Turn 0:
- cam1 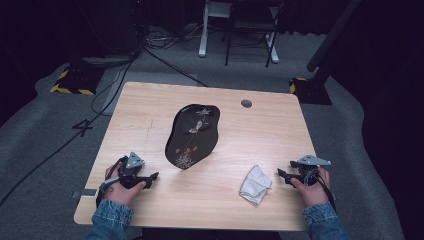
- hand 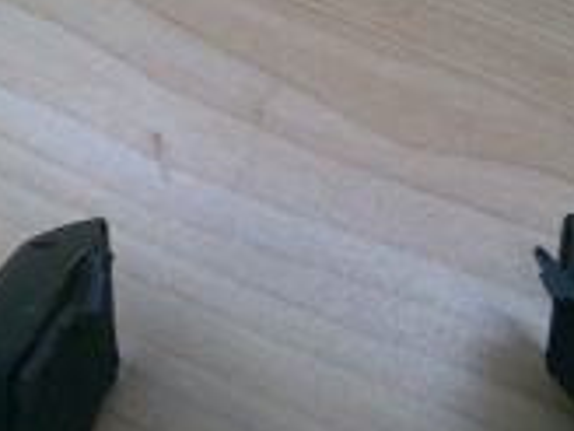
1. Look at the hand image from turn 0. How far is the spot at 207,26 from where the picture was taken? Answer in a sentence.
The distance between the lens and the spot at 207,26 is 5.3 in.
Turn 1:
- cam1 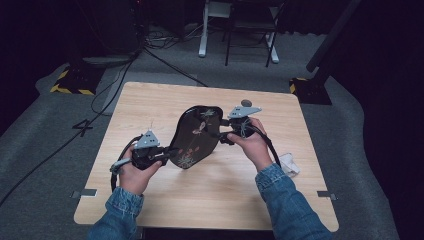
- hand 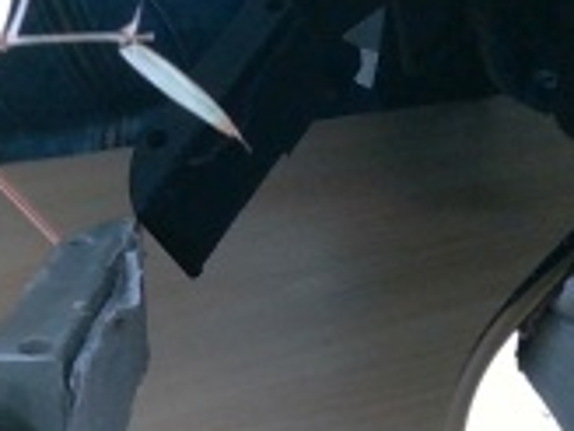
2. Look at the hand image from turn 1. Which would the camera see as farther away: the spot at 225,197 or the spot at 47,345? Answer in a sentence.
Of the spot at 225,197 and the spot at 47,345, the one sitting further away is the spot at 225,197.
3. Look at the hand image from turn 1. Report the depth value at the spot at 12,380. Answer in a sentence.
The spot at 12,380 sits 2.7 in from the camera.
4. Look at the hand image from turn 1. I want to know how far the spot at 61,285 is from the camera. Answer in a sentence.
The distance between the lens and the spot at 61,285 is 3.2 in.
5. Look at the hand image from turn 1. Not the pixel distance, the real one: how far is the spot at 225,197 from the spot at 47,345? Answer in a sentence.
The straight-line distance between the spot at 225,197 and the spot at 47,345 is 1.2 in.
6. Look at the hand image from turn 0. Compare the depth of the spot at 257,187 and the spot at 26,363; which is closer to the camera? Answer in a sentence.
Of the spot at 26,363 and the spot at 257,187, the one nearer the lens is the spot at 26,363.
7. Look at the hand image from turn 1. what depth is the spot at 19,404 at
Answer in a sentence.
The scene depth at the spot at 19,404 is 2.7 in.
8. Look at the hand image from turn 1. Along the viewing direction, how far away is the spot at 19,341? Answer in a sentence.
The z-distance from the camera to the spot at 19,341 is 2.8 in.
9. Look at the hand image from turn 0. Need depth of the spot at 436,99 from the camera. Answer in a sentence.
The camera sees the spot at 436,99 at a depth of 5.0 in.
